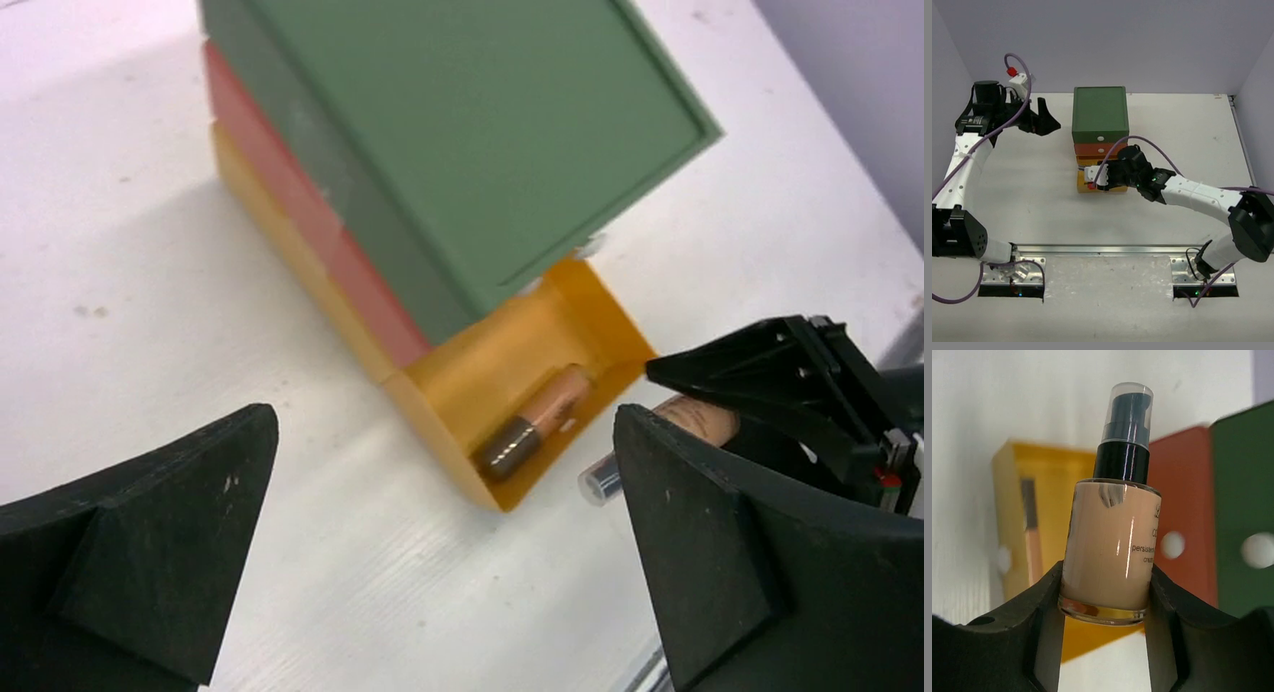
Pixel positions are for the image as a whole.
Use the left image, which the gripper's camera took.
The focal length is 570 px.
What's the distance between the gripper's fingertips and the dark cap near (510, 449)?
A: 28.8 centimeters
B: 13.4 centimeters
A: 28.8 centimeters
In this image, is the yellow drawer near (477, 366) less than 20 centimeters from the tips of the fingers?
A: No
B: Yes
A: No
